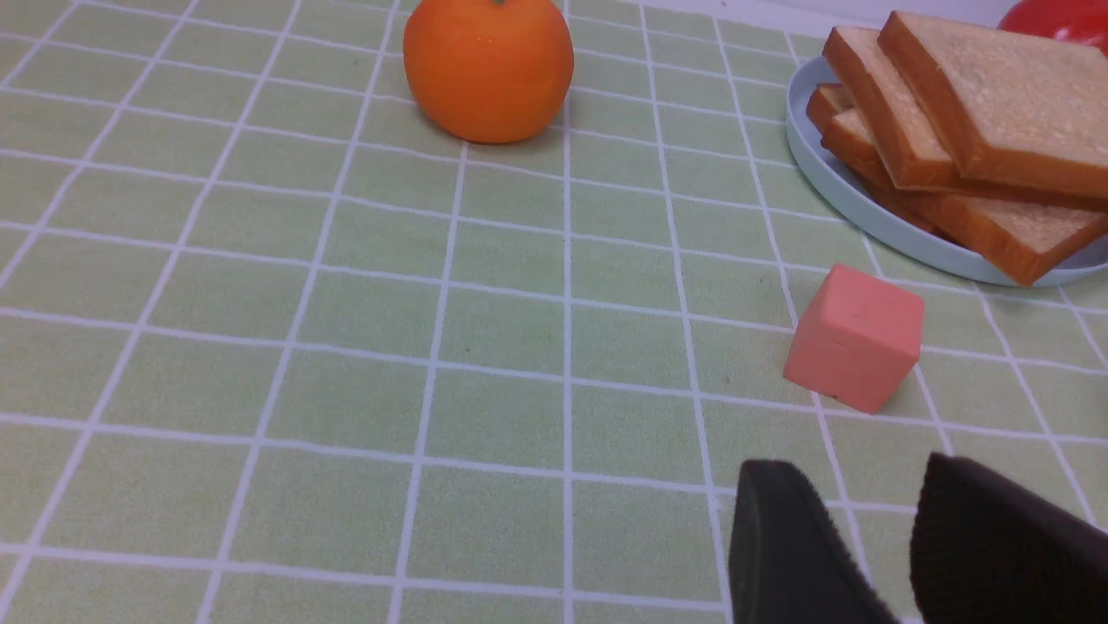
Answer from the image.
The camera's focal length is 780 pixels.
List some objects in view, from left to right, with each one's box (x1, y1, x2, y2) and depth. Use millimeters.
1. orange fruit: [403, 0, 574, 143]; 334 mm
2. pink cube: [784, 264, 924, 414]; 276 mm
3. light blue plate: [786, 57, 1108, 287]; 377 mm
4. bread slice: [806, 83, 854, 134]; 416 mm
5. bread slice: [822, 109, 1108, 286]; 330 mm
6. bread slice: [823, 27, 1108, 211]; 333 mm
7. bread slice: [878, 11, 1108, 199]; 342 mm

